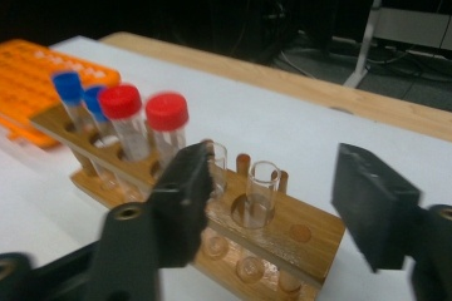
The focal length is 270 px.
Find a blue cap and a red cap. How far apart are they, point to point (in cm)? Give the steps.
Blue cap: at (65, 79), depth ≈ 17.1 cm
Red cap: at (166, 108), depth ≈ 13.2 cm
Gap across the image ≈ 7.9 cm
Depth gap = 17.1 - 13.2 = 3.9 cm
Total distance = sqrt(gap across the image^2 + depth gap^2) = sqrt(7.9^2 + 3.9^2) = 8.8 cm
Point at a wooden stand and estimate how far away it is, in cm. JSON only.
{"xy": [295, 243], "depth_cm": 12.7}
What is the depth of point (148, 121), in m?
0.136
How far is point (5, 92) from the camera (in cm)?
32.0
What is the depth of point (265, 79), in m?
0.451
